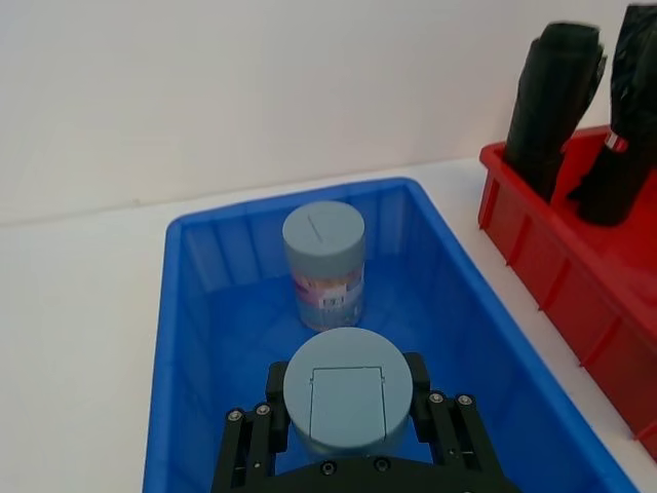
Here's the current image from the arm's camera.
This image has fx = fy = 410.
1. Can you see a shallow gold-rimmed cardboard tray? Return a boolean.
false
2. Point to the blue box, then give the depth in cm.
<190, 308>, 24.3 centimetres
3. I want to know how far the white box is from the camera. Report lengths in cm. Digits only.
no white box in view
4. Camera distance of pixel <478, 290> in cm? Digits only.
22.0
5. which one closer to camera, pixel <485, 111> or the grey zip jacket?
no grey zip jacket in this image
